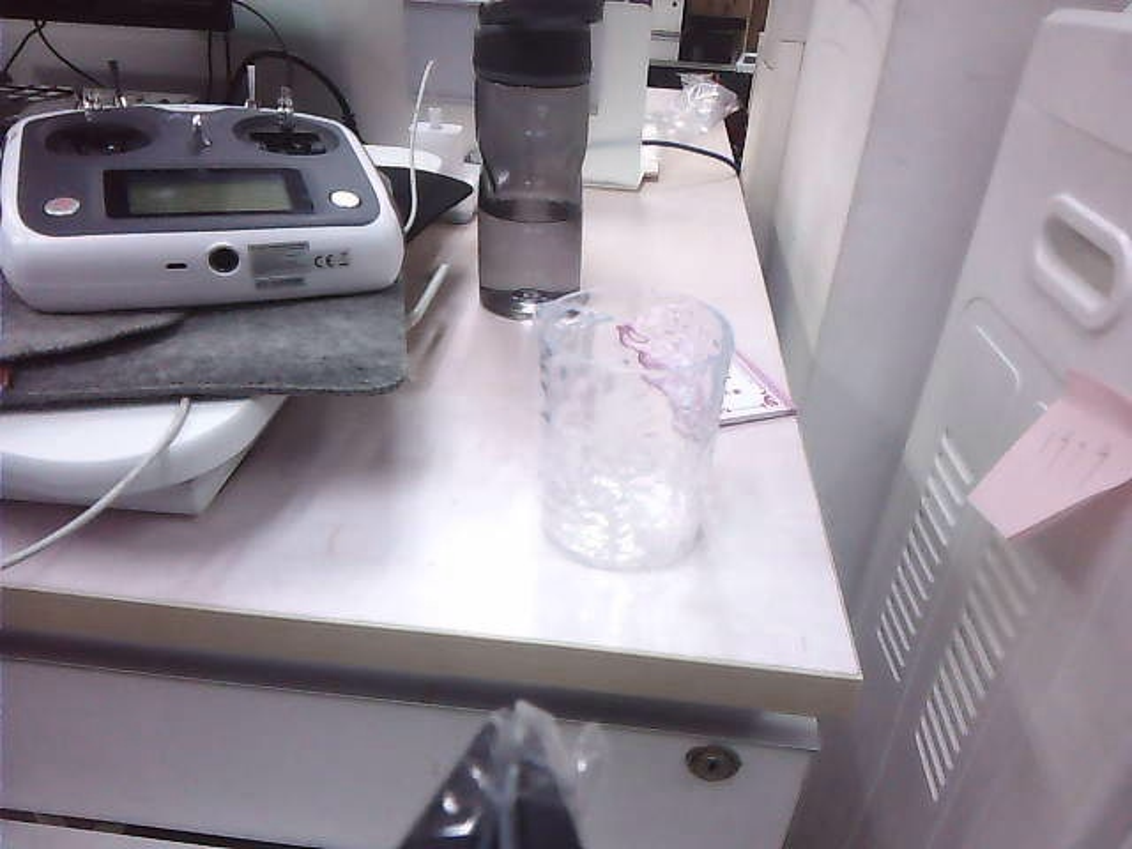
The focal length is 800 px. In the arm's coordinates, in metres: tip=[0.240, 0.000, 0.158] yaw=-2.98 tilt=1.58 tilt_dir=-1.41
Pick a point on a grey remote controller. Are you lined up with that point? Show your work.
Grey remote controller: pixel (197, 198)
Where the gripper would land, going straight down: below the picture
Gap right in the picture ≈ -0.171 m
Gap up in the picture ≈ 0.306 m
Picture right, in the arm's axes = (cos(yaw), sin(yaw)) = (cos(-2.98), sin(-2.98)) = (-0.987, -0.161)
Picture up, in the arm's axes = (-sin(yaw), cos(yaw)) = (0.161, -0.987)
Move = gap right * picture right + gap up * picture up = -0.171 * (-0.987, -0.161) + 0.306 * (0.161, -0.987) = (0.218, -0.274) m
Goal = tip + move = (0.240, 0.000) + (0.218, -0.274) = (0.458, -0.274) m
Length of the move = sqrt(0.218^2 + (-0.274)^2) = 0.350 m
Lined up (within 0.02 m)? 0.350 >= 0.02, so no
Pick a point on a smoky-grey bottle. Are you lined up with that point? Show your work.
Smoky-grey bottle: pixel (527, 168)
Where the gripper would land, going straight down: below the picture
Gap right in the picture ≈ -0.030 m
Gap up in the picture ≈ 0.444 m
Picture right, in the arm's axes = (cos(yaw), sin(yaw)) = (cos(-2.98), sin(-2.98)) = (-0.987, -0.161)
Picture up, in the arm's axes = (-sin(yaw), cos(yaw)) = (0.161, -0.987)
Move = gap right * picture right + gap up * picture up = -0.030 * (-0.987, -0.161) + 0.444 * (0.161, -0.987) = (0.101, -0.433) m
Goal = tip + move = (0.240, 0.000) + (0.101, -0.433) = (0.341, -0.433) m
Length of the move = sqrt(0.101^2 + (-0.433)^2) = 0.445 m
Lined up (within 0.02 m)? 0.445 >= 0.02, so no
